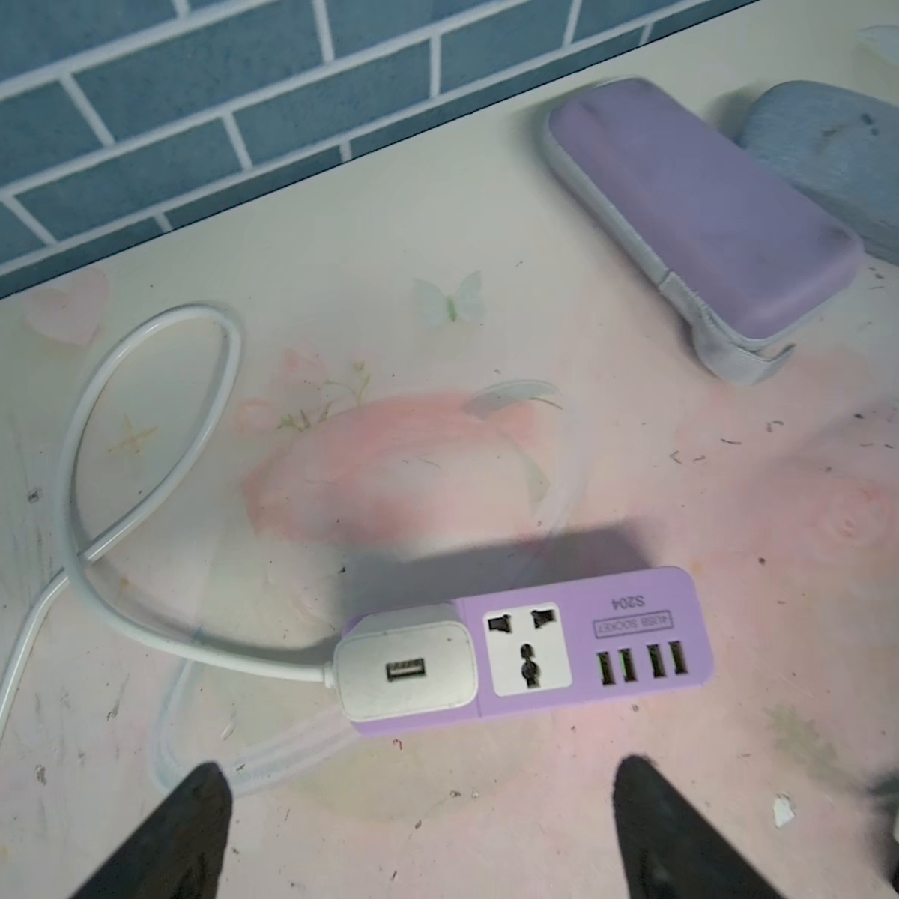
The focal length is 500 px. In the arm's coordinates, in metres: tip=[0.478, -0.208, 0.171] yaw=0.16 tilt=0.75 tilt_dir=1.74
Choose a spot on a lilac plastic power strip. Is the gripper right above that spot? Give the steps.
Lilac plastic power strip: pixel (527, 652)
Spot straight below the gripper: (423, 695)
Error right in the image ~ 0.045 m
Error up in the image ~ 0.016 m
Image right, in the arm's axes = (cos(yaw), sin(yaw)) = (cos(0.16), sin(0.16)) = (0.987, 0.159)
Image up, in the arm's axes = (-sin(yaw), cos(yaw)) = (-0.159, 0.987)
Move = error right * image right + error up * image up = 0.045 * (0.987, 0.159) + 0.016 * (-0.159, 0.987) = (0.042, 0.023) m
Target = tip + move = (0.478, -0.208) + (0.042, 0.023) = (0.520, -0.185) m
Distance to move = sqrt(0.042**2 + 0.023**2) = 0.048 m
Lined up (within 0.02 m)? 0.048 >= 0.02, so no
